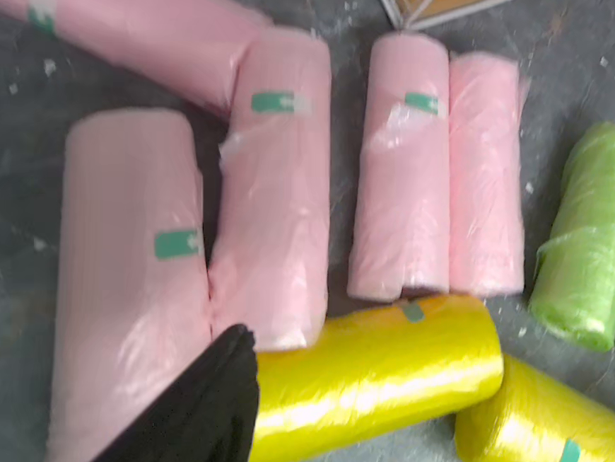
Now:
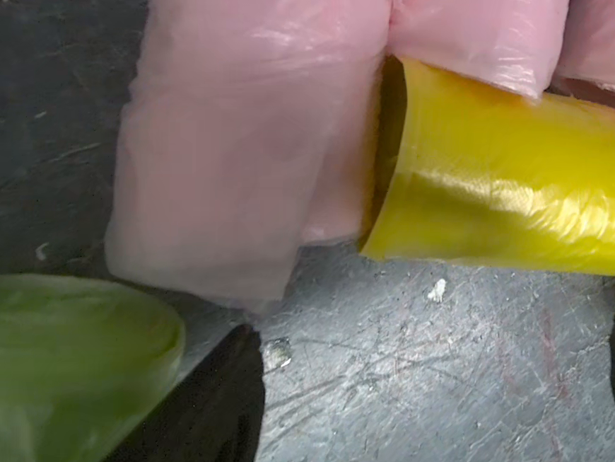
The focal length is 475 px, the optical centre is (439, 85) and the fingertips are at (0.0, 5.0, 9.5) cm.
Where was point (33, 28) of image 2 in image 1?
out of view
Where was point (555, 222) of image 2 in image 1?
[337, 418]
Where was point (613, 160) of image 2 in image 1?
[375, 355]
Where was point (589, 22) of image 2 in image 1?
[358, 256]
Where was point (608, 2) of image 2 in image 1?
[365, 241]
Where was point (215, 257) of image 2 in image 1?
out of view
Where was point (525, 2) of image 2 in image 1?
[287, 290]
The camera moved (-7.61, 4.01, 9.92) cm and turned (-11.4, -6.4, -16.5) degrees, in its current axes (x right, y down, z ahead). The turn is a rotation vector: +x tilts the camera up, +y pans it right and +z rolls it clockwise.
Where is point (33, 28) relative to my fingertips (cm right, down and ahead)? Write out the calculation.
Same point in image 1: out of view, so can't triangulate
Depth ~ 11.2 cm
Right of the camera = (x - centre x) * depth / focal length = (33 - 439) * 11.2 / 475 = -9.6 cm
Down from the camera = (y - centre y) * depth / focal length = (28 - 85) * 11.2 / 475 = -1.3 cm
From the fingertips = (right, down, depth) - fingertips = (-9.6, -1.3, 11.2) - (0.0, 5.0, 9.5) = (-9.6, -6.3, 1.7) cm
If I closed now, would that point be between the fingertips? no
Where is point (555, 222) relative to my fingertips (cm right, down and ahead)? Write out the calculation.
Same point in image 1: (337, 418)
Lens distortion: small
Corrected for the turn = (337, 418) rotated by (11.4, 6.4, 16.5) degrees = (332, 259)
Parallax in x = 332 - 555 = -223 px
Pixels from centre = 332 - 439 = -107 px
Depth = (focal length * move right - pixels from centre * move ahead) / parallax = (475 * (-7.61) - (-107) * 9.92) / (-223) = (-3614.75 - (-1061.44)) / (-223) = -2553.31 / (-223) = 11.4 cm
Right of the camera ~ 2.8 cm
Down from the camera ~ 3.1 cm
From the fingertips = (right, down, depth) - fingertips = (2.8, 3.1, 11.4) - (0.0, 5.0, 9.5) = (2.8, -1.9, 1.9) cm
If I closed now, would that point be between the fingertips? no
